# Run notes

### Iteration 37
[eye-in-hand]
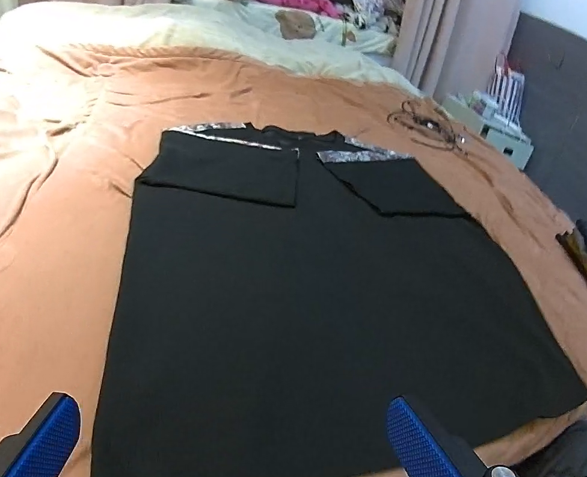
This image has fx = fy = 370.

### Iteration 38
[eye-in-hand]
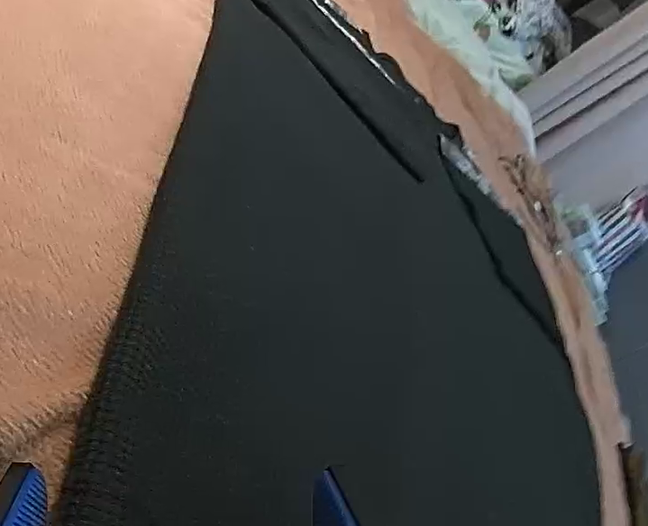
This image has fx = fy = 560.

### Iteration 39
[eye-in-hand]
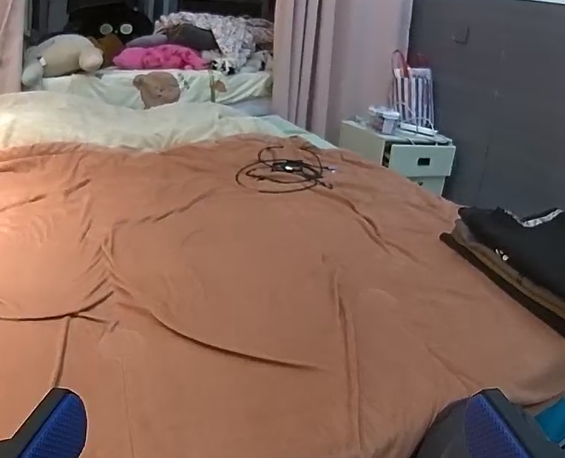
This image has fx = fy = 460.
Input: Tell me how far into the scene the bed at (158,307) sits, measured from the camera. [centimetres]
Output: About 58.0 cm
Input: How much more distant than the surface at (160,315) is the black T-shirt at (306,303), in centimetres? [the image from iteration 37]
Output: About 5.6 cm
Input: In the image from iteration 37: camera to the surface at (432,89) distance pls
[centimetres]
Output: About 178.4 cm
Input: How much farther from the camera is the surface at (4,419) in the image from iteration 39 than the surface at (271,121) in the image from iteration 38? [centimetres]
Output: 5.7 cm
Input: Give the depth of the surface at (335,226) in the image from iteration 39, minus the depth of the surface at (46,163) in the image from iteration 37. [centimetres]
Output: 39.9 cm
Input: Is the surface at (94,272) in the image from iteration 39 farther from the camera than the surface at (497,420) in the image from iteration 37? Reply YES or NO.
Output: YES
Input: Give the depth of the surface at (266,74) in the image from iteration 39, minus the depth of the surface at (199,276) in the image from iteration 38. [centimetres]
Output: 176.1 cm
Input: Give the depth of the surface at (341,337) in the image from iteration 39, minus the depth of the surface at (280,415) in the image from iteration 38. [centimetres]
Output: 37.8 cm
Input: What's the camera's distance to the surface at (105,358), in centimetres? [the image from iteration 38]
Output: About 13.7 cm
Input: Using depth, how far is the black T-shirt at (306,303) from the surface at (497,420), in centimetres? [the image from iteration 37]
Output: About 23.3 cm
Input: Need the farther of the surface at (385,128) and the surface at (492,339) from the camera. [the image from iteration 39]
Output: The surface at (385,128)
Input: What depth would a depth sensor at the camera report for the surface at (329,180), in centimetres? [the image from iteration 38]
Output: About 31.4 cm
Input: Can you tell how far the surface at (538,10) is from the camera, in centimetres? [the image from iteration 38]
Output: About 169.1 cm
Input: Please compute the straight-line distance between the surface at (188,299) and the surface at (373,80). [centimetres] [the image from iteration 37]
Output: About 108.9 cm
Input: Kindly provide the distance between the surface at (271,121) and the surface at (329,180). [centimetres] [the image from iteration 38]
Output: About 4.6 cm
